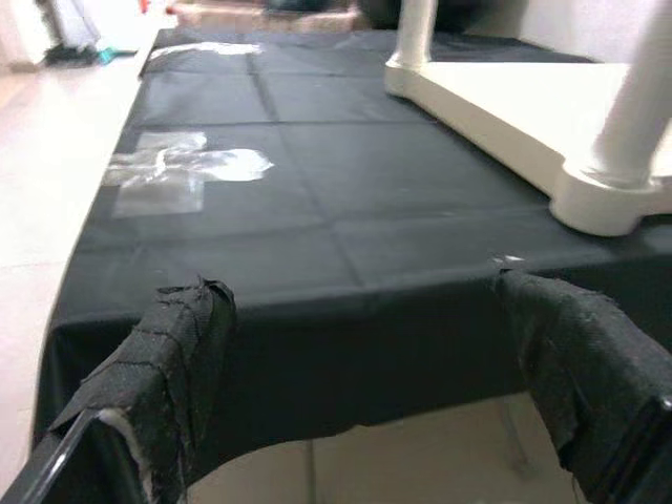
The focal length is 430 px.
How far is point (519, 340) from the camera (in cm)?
9.5
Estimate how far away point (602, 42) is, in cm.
82.6
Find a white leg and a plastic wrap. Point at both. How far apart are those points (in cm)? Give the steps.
White leg: at (414, 39), depth ≈ 49.3 cm
Plastic wrap: at (160, 179), depth ≈ 28.8 cm
Difference in the image plane ≈ 28.6 cm
Depth difference = 49.3 - 28.8 = 20.5 cm
Total distance = sqrt(difference in the image plane^2 + depth difference^2) = sqrt(28.6^2 + 20.5^2) = 35.2 cm
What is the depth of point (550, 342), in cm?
8.1
